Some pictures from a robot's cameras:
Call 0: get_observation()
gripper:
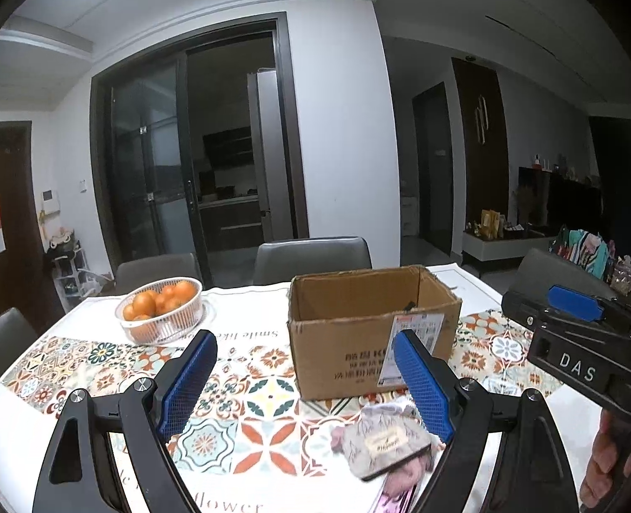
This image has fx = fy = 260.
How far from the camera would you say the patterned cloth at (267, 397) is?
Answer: around 1.2 feet
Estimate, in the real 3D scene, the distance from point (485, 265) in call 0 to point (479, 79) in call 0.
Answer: around 6.8 feet
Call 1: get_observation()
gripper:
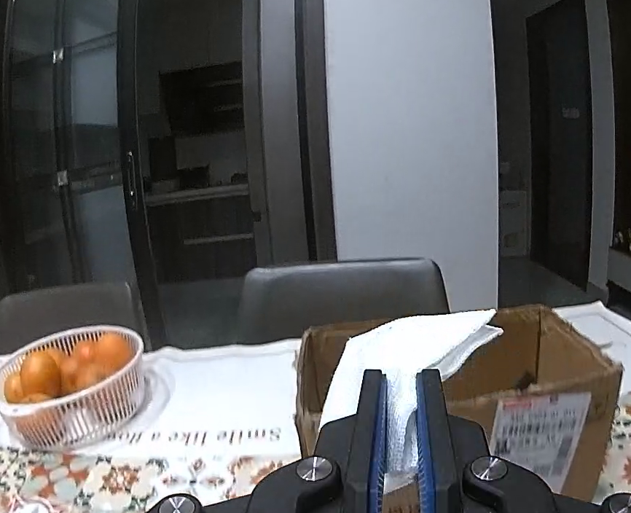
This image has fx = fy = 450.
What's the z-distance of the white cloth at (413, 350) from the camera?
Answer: around 0.4 feet
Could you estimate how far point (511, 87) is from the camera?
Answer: around 10.8 feet
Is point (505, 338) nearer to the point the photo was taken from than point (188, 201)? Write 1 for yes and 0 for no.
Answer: 1
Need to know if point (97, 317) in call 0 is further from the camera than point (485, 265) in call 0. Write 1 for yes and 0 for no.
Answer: 0
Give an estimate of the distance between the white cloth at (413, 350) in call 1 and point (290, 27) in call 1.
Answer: around 5.4 feet
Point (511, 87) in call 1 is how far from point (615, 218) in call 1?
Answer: around 5.3 feet
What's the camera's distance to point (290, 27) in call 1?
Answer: around 5.0 feet
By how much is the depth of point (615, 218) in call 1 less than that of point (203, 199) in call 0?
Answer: 4.4 feet
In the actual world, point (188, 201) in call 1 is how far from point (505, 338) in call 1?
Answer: around 10.9 feet
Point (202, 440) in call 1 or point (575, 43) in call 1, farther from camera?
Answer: point (575, 43) in call 1
